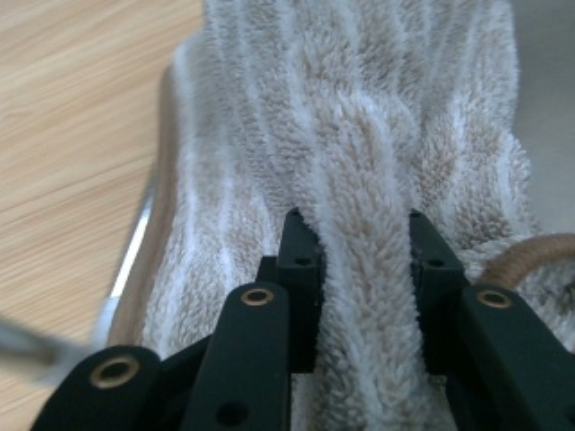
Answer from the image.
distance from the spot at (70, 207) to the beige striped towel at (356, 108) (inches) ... 4.9
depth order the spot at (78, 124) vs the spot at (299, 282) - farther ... spot at (78, 124)
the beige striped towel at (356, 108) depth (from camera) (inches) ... 3.7
